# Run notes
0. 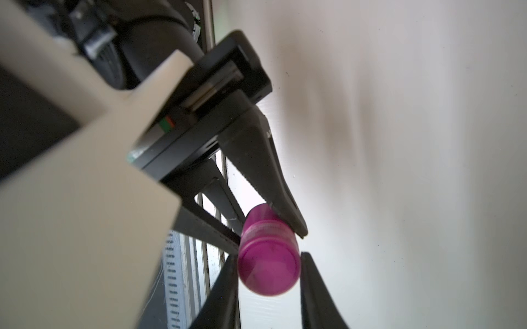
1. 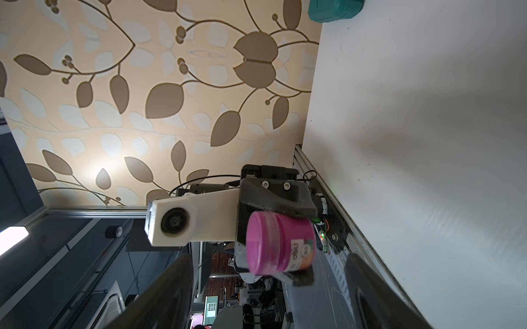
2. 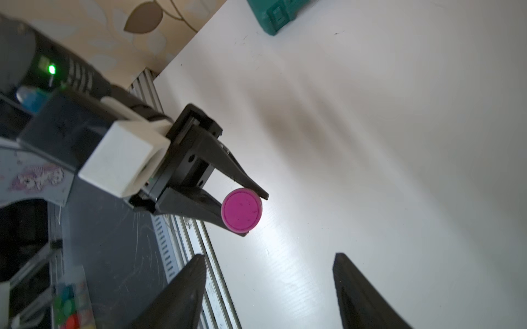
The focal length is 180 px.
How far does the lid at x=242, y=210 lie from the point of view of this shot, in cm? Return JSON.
{"answer_cm": 15.9}
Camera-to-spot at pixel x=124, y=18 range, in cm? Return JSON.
{"answer_cm": 46.8}
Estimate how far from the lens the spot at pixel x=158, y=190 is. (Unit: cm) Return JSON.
{"answer_cm": 16.6}
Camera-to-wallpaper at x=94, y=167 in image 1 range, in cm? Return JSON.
{"answer_cm": 69.2}
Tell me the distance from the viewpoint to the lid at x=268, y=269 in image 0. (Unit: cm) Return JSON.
{"answer_cm": 9.3}
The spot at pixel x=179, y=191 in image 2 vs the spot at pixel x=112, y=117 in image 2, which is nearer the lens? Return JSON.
{"answer": "spot at pixel x=112, y=117 in image 2"}
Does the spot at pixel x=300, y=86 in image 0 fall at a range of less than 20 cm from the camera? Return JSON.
{"answer": false}
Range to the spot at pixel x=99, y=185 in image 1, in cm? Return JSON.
{"answer_cm": 72.6}
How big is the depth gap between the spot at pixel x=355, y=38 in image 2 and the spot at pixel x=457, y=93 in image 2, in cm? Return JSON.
{"answer_cm": 7.0}
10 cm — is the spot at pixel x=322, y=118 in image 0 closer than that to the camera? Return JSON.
{"answer": false}
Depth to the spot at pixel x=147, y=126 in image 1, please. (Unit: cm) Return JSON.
{"answer_cm": 63.6}
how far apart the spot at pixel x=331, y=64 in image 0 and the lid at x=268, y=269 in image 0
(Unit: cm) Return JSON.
{"answer_cm": 22.6}
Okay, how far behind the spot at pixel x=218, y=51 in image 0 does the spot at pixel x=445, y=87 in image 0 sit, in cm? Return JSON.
{"answer_cm": 11.3}
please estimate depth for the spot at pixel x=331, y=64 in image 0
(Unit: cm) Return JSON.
{"answer_cm": 22.8}
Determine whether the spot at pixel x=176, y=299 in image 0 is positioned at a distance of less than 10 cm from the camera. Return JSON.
{"answer": false}
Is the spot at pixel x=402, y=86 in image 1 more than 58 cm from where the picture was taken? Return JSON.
{"answer": false}
